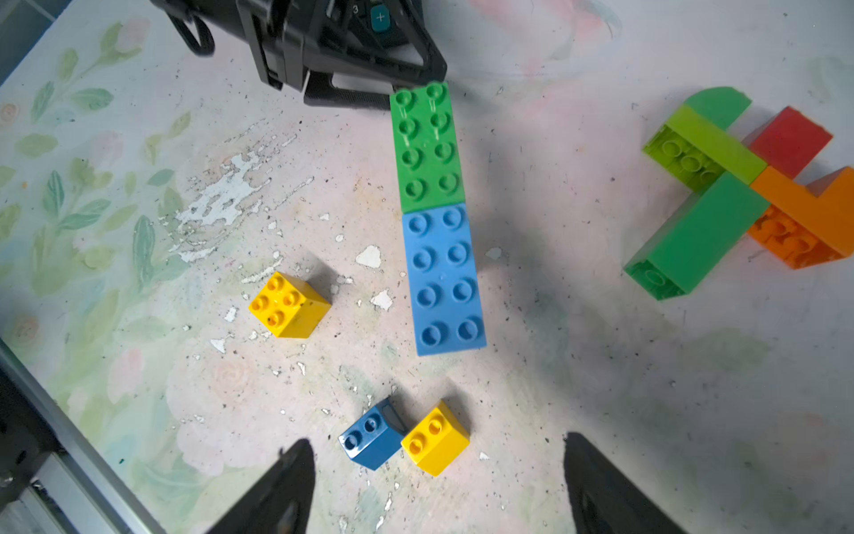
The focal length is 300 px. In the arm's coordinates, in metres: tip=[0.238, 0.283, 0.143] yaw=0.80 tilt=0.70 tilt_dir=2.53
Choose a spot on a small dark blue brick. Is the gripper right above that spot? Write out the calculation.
Small dark blue brick: pixel (369, 439)
Going straight down, the gripper lands at: (456, 394)
Offset right in the picture ≈ -0.055 m
Offset up in the picture ≈ -0.024 m
Picture right, in the arm's axes = (cos(yaw), sin(yaw)) = (cos(0.80), sin(0.80)) = (0.697, 0.717)
Picture up, in the arm's axes = (-sin(yaw), cos(yaw)) = (-0.717, 0.697)
Move = offset right * picture right + offset up * picture up = -0.055 * (0.697, 0.717) + (-0.024) * (-0.717, 0.697) = (-0.021, -0.056) m
Goal = tip + move = (0.238, 0.283) + (-0.021, -0.056) = (0.217, 0.227) m
Distance to move = sqrt((-0.021)^2 + (-0.056)^2) = 0.060 m
Lined up (within 0.02 m)? 0.060 >= 0.02, so no
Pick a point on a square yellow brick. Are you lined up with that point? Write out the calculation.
Square yellow brick: pixel (288, 305)
Going straight down, the gripper lands at: (456, 394)
Offset right in the picture ≈ -0.113 m
Offset up in the picture ≈ 0.056 m
Picture right, in the arm's axes = (cos(yaw), sin(yaw)) = (cos(0.80), sin(0.80)) = (0.697, 0.717)
Picture up, in the arm's axes = (-sin(yaw), cos(yaw)) = (-0.717, 0.697)
Move = offset right * picture right + offset up * picture up = -0.113 * (0.697, 0.717) + 0.056 * (-0.717, 0.697) = (-0.119, -0.042) m
Goal = tip + move = (0.238, 0.283) + (-0.119, -0.042) = (0.119, 0.241) m
Distance to move = sqrt((-0.119)^2 + (-0.042)^2) = 0.126 m
Lined up (within 0.02 m)? 0.126 >= 0.02, so no
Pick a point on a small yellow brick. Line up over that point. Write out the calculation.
Small yellow brick: pixel (434, 439)
Going straight down, the gripper lands at: (456, 394)
Offset right in the picture ≈ -0.013 m
Offset up in the picture ≈ -0.022 m
Picture right, in the arm's axes = (cos(yaw), sin(yaw)) = (cos(0.80), sin(0.80)) = (0.697, 0.717)
Picture up, in the arm's axes = (-sin(yaw), cos(yaw)) = (-0.717, 0.697)
Move = offset right * picture right + offset up * picture up = -0.013 * (0.697, 0.717) + (-0.022) * (-0.717, 0.697) = (0.007, -0.025) m
Goal = tip + move = (0.238, 0.283) + (0.007, -0.025) = (0.245, 0.258) m
Distance to move = sqrt(0.007^2 + (-0.025)^2) = 0.026 m
Lined up before moving (within 0.02 m)? 0.026 >= 0.02, so no
